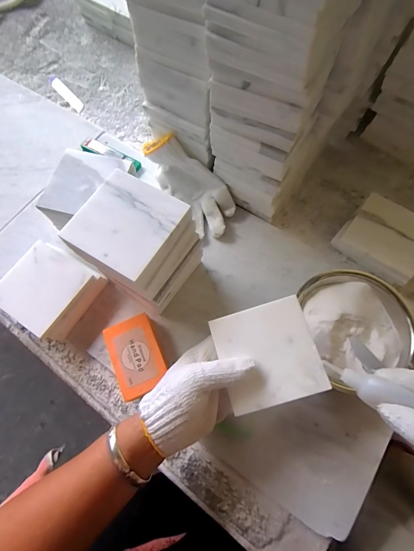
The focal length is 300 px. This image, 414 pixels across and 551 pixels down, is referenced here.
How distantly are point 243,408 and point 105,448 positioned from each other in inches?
5.50

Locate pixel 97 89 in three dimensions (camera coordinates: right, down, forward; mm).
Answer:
(-221, -374, 612)

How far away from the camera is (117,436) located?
0.30 meters

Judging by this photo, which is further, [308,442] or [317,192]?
[317,192]

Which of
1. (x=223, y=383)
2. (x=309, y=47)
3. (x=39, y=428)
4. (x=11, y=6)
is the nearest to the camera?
(x=309, y=47)

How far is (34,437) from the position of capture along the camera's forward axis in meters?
1.13

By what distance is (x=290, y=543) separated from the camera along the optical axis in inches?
13.42

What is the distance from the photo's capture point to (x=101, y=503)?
282 mm

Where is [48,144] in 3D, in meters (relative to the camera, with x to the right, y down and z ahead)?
(-0.284, -0.235, 0.548)

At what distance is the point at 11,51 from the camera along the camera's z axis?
0.65m

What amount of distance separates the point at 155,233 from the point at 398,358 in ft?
1.06

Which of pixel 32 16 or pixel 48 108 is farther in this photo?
pixel 32 16

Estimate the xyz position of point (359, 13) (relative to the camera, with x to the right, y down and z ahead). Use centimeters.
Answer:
(14.2, -24.3, 28.3)

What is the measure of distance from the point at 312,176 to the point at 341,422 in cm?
37.7

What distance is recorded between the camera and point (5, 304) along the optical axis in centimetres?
40.5

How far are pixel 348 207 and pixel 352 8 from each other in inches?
10.63

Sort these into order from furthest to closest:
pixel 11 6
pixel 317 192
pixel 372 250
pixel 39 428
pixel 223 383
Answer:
pixel 39 428 → pixel 11 6 → pixel 317 192 → pixel 372 250 → pixel 223 383

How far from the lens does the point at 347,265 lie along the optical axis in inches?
17.79

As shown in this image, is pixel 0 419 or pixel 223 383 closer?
pixel 223 383

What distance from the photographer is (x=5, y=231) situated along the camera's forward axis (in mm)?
495

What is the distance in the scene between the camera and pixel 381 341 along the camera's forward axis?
1.226 feet

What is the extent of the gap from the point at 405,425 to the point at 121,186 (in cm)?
35.2

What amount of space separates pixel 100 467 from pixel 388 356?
0.34m
